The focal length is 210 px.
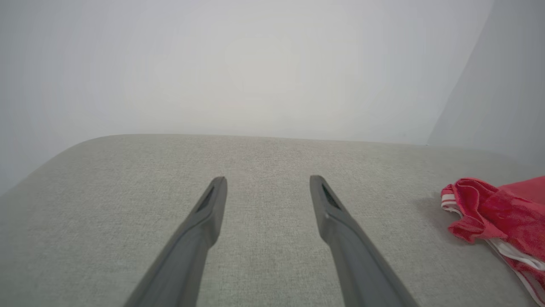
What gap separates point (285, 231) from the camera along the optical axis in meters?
0.233

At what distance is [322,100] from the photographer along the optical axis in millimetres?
629

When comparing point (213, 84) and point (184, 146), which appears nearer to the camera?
point (184, 146)

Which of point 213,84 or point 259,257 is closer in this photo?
point 259,257

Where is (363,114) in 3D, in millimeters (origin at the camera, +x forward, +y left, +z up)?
(667, -290, 103)

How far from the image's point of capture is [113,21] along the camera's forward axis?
1.538 ft

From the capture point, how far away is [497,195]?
0.804 ft

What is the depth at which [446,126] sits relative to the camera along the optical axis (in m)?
0.726

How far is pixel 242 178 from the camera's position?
1.022 feet

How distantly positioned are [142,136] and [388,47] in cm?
65.8

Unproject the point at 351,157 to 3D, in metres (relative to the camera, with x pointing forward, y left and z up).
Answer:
(0.393, -0.148, -0.020)

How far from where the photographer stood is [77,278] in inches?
6.95

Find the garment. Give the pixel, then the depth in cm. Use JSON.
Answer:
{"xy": [498, 213], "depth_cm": 23.7}

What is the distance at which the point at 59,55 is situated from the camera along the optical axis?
19.32 inches

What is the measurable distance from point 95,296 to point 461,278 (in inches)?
13.58

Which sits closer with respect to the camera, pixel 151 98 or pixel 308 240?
pixel 308 240

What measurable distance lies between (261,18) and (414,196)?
1.599 feet

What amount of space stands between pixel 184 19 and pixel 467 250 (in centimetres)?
65.1
